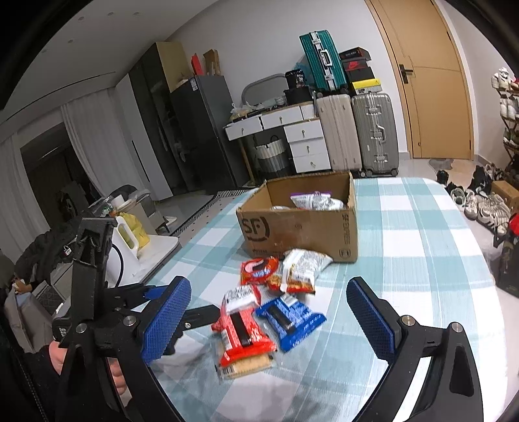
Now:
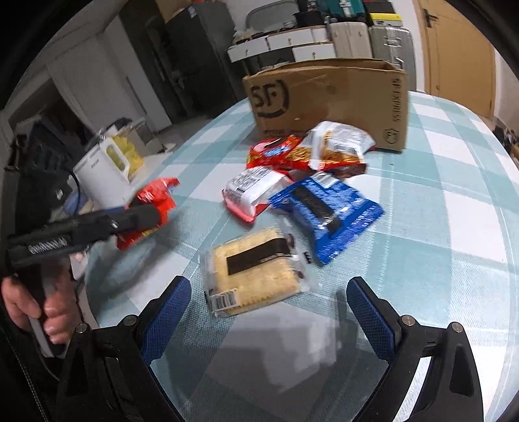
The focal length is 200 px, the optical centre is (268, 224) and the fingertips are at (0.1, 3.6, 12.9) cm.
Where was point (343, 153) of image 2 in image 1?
[301, 281]
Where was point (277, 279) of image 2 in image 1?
[257, 359]
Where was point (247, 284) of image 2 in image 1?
[240, 361]
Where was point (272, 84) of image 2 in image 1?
[257, 219]
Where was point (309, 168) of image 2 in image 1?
[280, 290]
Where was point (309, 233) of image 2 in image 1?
[277, 334]
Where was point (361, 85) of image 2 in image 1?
[320, 222]
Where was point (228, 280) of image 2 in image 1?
[229, 358]
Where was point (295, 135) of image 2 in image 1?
[275, 256]
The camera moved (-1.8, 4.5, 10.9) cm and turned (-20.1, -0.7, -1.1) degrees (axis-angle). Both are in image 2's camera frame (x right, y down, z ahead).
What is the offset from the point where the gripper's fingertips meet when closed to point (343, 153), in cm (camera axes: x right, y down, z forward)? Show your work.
Match in image 1: (301, 281)
Lens distortion: too large to triangulate
Estimated depth ~ 15.5 cm
Right of the camera ~ 6.4 cm
Down from the camera ~ -6.1 cm
From the fingertips = (right, down, depth) - fingertips = (6.4, -6.1, 15.5) - (0.1, 3.6, 12.9) = (6.3, -9.7, 2.6) cm
Between the fingers? no
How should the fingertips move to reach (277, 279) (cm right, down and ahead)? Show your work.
Match in image 1: (257, 359)
Lens distortion: too large to triangulate
Estimated depth ~ 12.9 cm
Right of the camera = (x - centre x) * depth / focal length = (277 - 268) * 12.9 / 200 = 0.6 cm
Down from the camera = (y - centre y) * depth / focal length = (279 - 224) * 12.9 / 200 = 3.5 cm
From the fingertips = (right, down, depth) - fingertips = (0.6, 3.5, 12.9) - (0.1, 3.6, 12.9) = (0.5, -0.1, 0.0) cm
Between the fingers? yes
